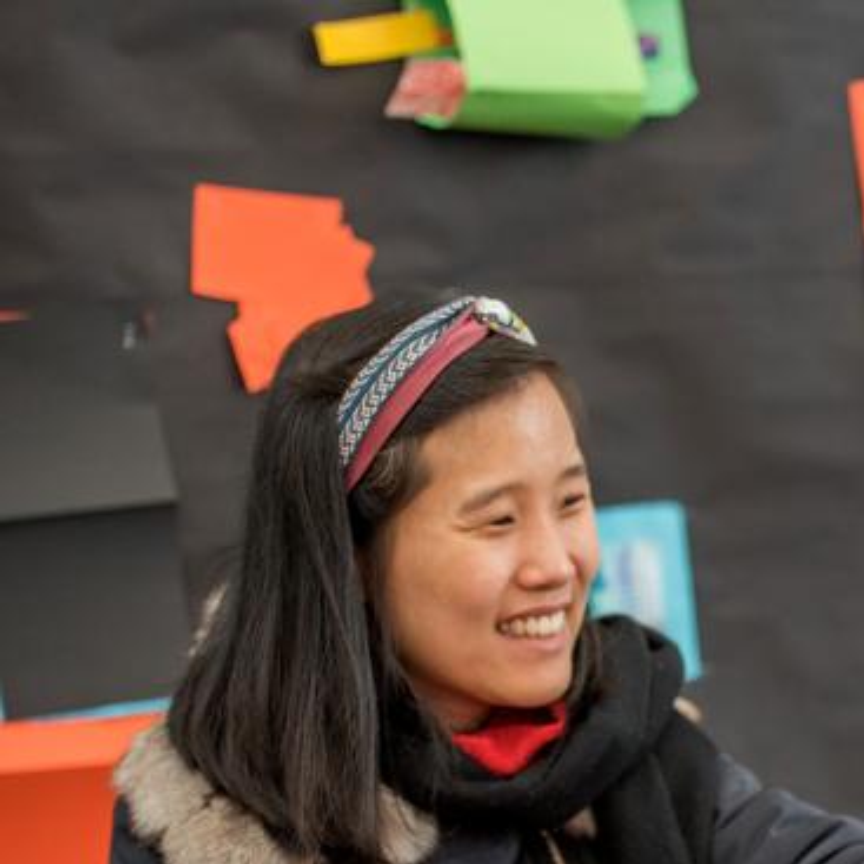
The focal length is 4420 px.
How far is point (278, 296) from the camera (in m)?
3.109
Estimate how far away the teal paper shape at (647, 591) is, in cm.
325.7
